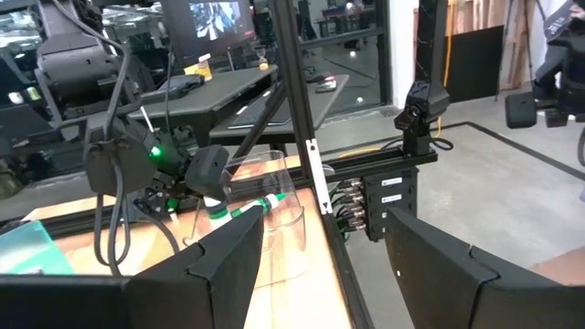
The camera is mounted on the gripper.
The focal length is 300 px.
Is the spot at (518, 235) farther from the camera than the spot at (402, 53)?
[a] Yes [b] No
[b]
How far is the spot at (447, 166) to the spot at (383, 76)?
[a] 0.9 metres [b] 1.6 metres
[b]
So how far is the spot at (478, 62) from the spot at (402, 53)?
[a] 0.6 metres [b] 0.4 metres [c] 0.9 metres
[c]
